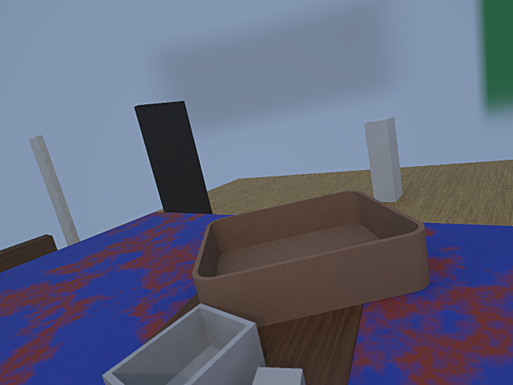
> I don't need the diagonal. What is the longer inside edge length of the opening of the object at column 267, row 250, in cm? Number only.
25.5
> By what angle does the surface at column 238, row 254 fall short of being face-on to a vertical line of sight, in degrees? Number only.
0
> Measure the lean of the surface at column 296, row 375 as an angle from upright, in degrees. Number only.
90
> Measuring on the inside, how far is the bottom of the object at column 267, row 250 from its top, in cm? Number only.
6.0
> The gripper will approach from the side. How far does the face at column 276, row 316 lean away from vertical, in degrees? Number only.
0
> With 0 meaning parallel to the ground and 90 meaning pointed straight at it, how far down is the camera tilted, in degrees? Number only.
12
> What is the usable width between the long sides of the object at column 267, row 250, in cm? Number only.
21.5
